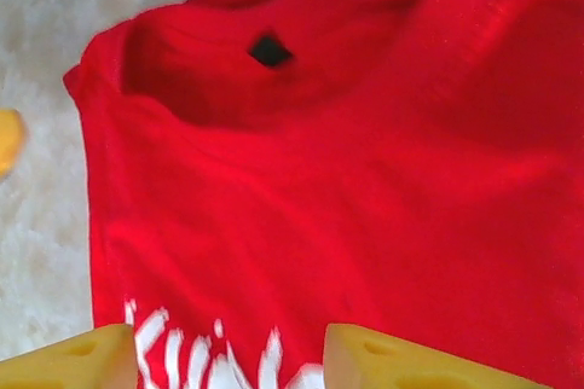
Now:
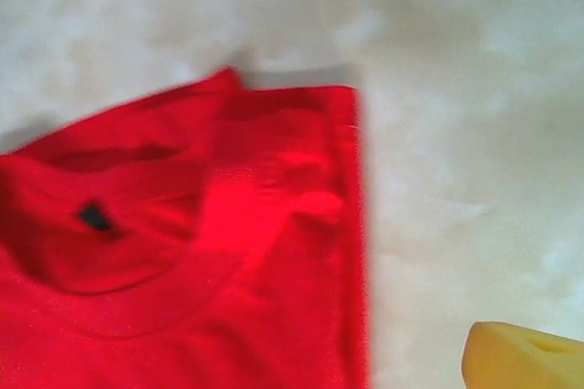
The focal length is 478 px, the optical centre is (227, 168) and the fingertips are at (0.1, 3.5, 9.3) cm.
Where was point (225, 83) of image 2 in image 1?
out of view
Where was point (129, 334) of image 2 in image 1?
[309, 161]
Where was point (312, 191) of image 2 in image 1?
out of view
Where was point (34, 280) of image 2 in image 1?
[191, 127]
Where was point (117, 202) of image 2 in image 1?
[294, 27]
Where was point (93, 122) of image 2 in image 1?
out of view
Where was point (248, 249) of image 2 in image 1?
[468, 42]
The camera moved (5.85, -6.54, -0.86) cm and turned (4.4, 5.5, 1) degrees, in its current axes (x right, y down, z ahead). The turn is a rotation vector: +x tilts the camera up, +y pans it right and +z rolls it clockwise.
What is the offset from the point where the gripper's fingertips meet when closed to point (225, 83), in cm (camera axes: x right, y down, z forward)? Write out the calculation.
In image 1: out of view, so can't triangulate
Depth by eye ≈ 19.8 cm
Right of the camera = (x − centre x) × depth ÷ focal length = (225 − 227) × 19.8 ÷ 478 = -0.1 cm
Down from the camera = (y − centre y) × depth ÷ focal length = (83 − 168) × 19.8 ÷ 478 = -3.5 cm
From the fingertips = (right, down, depth) − fingertips = (-0.1, -3.5, 19.8) − (0.1, 3.5, 9.3) = (-0.2, -7.0, 10.5) cm
Would closing now pinch that exact spot? no
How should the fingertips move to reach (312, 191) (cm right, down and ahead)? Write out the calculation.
In image 1: out of view, so can't triangulate
Depth by eye ≈ 16.6 cm
Right of the camera = (x − centre x) × depth ÷ focal length = (312 − 227) × 16.6 ÷ 478 = 3.0 cm
Down from the camera = (y − centre y) × depth ÷ focal length = (191 − 168) × 16.6 ÷ 478 = 0.8 cm
From the fingertips = (right, down, depth) − fingertips = (3.0, 0.8, 16.6) − (0.1, 3.5, 9.3) = (2.9, -2.7, 7.3) cm
Would closing now pinch that exact spot? no
